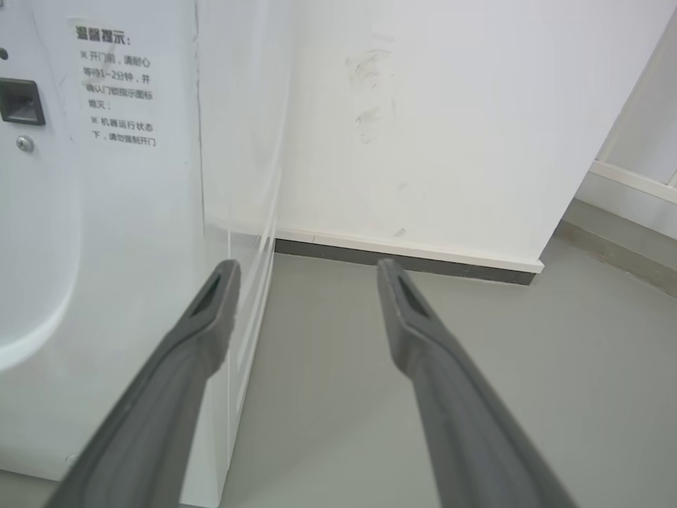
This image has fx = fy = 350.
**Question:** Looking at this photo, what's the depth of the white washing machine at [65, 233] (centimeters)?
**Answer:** approximately 20 centimeters

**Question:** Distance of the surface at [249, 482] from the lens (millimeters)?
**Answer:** approximately 464 millimeters

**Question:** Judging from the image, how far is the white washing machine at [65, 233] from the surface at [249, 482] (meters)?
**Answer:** approximately 0.42 meters

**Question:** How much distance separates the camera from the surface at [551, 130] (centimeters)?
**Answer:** approximately 77 centimeters

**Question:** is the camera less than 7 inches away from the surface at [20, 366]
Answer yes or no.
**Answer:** no

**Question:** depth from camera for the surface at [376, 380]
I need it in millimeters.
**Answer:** approximately 642 millimeters

